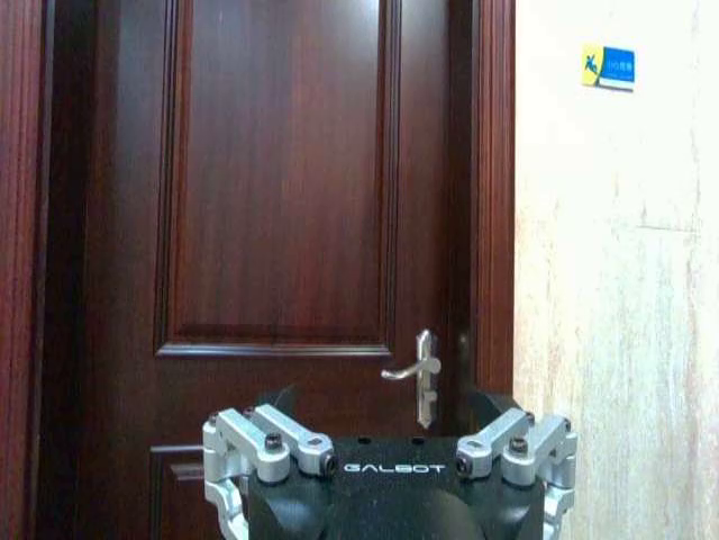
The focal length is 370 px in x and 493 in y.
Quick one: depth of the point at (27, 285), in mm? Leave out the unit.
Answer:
530
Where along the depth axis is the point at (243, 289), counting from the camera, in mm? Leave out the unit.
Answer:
683
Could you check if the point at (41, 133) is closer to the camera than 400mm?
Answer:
nope
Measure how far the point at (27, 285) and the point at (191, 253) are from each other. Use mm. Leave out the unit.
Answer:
226
